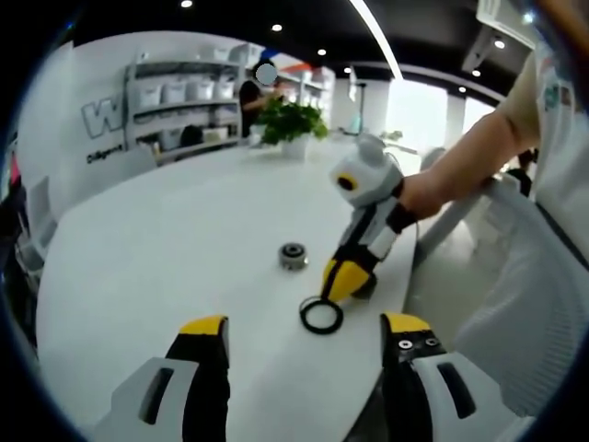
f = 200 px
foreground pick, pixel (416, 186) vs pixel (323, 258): pixel (416, 186)
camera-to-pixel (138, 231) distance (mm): 326
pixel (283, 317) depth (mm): 204
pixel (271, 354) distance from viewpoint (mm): 162
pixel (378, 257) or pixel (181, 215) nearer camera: pixel (378, 257)
